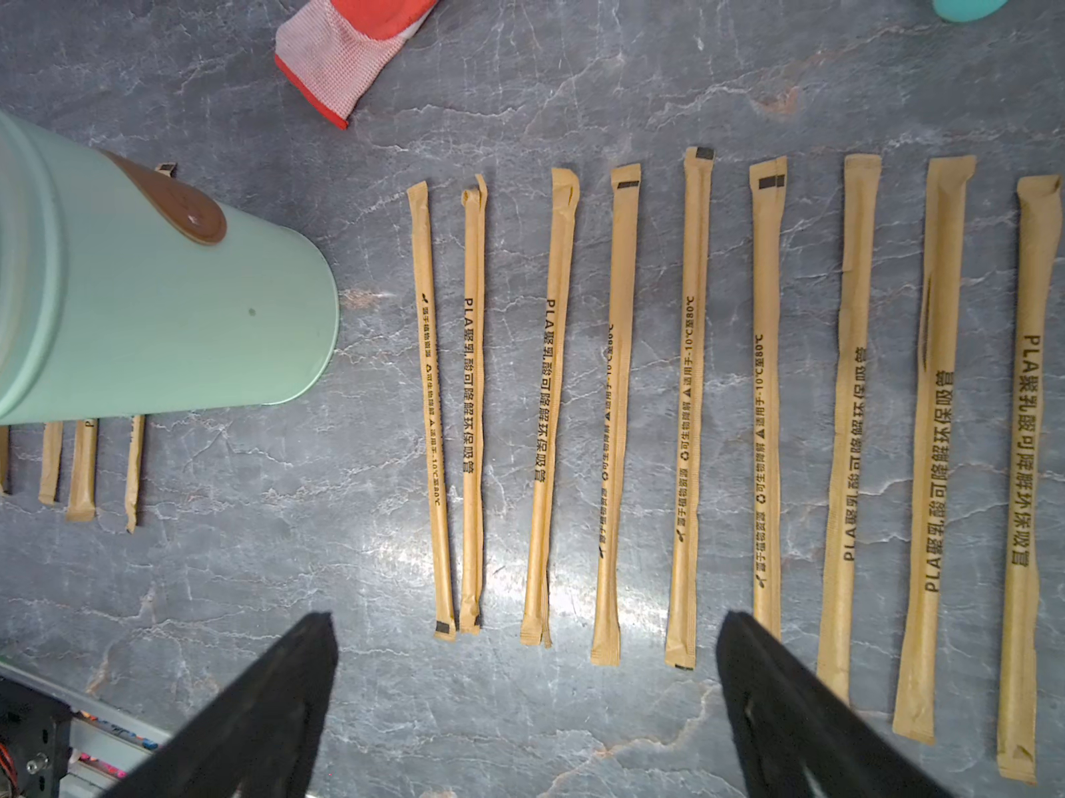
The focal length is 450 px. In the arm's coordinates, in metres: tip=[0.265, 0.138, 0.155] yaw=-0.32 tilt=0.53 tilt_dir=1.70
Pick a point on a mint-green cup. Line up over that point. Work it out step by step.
Mint-green cup: at (54, 306)
Going straight down, the gripper lands at: (592, 495)
Gap right in the image ~ -0.154 m
Gap up in the image ~ 0.074 m
Image right, in the arm's axes = (cos(yaw), sin(yaw)) = (cos(-0.32), sin(-0.32)) = (0.949, -0.315)
Image up, in the arm's axes = (-sin(yaw), cos(yaw)) = (0.315, 0.949)
Move = gap right * image right + gap up * image up = -0.154 * (0.949, -0.315) + 0.074 * (0.315, 0.949) = (-0.123, 0.119) m
Target = tip + move = (0.265, 0.138) + (-0.123, 0.119) = (0.142, 0.257) m
Distance to move = sqrt((-0.123)**2 + 0.119**2) = 0.171 m
Lined up before the move (within 0.02 m)? 0.171 >= 0.02, so no
